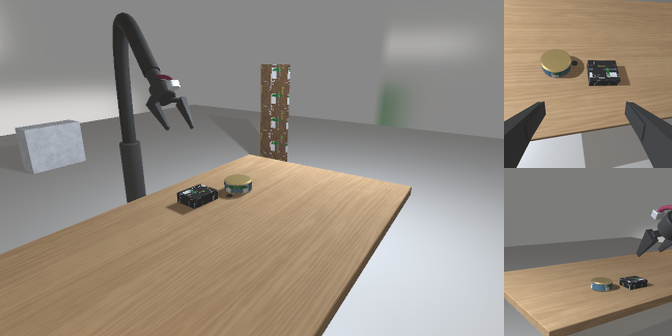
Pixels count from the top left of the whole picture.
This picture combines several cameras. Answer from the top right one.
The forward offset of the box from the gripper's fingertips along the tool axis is 21.3 cm.
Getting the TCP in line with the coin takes 3.5 cm left and 1.5 cm up.
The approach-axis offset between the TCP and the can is 21.3 cm.
